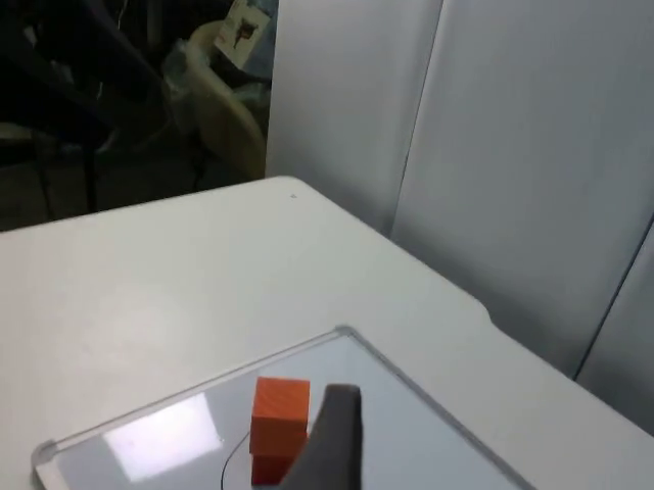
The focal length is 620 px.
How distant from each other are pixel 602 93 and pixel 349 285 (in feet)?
1.34

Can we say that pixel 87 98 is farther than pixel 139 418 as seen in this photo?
No

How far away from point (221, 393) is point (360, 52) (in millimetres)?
642

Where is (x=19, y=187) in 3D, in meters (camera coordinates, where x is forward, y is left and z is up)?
(2.499, 1.216, 0.301)

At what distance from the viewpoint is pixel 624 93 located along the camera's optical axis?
2.382ft

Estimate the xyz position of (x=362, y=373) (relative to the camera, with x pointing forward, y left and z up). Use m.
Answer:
(0.746, -0.043, -0.132)

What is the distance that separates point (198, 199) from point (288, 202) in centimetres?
15.7

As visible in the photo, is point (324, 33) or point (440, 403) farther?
point (324, 33)

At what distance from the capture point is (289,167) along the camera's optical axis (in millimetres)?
1306

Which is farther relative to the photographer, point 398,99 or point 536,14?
point 398,99

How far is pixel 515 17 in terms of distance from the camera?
2.664 feet

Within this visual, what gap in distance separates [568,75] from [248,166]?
1.42 metres

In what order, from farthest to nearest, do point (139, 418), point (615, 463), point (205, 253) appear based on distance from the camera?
point (205, 253)
point (615, 463)
point (139, 418)

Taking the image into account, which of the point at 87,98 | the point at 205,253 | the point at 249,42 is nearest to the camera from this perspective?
the point at 87,98

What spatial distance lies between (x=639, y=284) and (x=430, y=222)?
345 mm

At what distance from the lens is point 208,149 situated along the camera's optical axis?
89.63 inches

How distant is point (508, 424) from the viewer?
0.71m

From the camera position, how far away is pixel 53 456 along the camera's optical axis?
1.920 feet

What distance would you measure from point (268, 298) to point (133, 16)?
2017mm

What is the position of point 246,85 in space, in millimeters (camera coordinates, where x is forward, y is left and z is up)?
(2159, 273, 615)

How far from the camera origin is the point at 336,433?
0.313 feet

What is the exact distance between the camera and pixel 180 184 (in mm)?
2671

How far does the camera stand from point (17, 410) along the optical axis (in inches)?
24.74
